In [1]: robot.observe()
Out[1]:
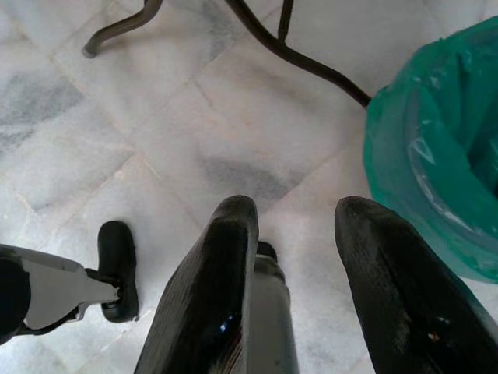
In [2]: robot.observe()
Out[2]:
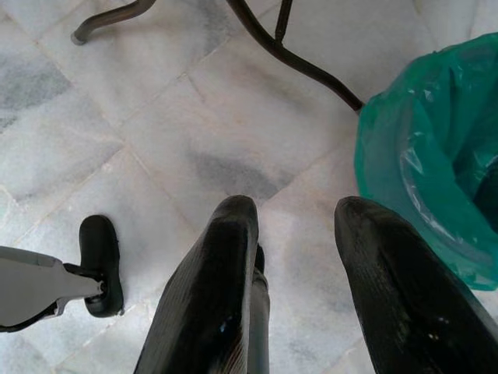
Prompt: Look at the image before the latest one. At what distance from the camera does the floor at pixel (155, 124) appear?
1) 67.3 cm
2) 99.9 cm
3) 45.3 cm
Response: 1) 67.3 cm

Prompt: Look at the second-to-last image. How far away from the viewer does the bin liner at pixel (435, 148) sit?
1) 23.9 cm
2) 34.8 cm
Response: 2) 34.8 cm

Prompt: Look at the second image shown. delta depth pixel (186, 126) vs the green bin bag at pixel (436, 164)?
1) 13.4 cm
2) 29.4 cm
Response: 2) 29.4 cm

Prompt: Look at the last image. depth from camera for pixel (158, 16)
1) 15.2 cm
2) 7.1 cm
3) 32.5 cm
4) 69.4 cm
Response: 4) 69.4 cm

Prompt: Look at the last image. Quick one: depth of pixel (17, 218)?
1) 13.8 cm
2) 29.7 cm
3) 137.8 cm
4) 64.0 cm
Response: 4) 64.0 cm

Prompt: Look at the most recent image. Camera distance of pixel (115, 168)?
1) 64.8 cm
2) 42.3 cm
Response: 1) 64.8 cm

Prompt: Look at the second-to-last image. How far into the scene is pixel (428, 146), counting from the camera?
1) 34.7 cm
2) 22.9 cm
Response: 1) 34.7 cm

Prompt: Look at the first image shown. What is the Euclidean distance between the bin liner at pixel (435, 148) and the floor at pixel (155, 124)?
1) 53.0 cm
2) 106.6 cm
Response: 1) 53.0 cm

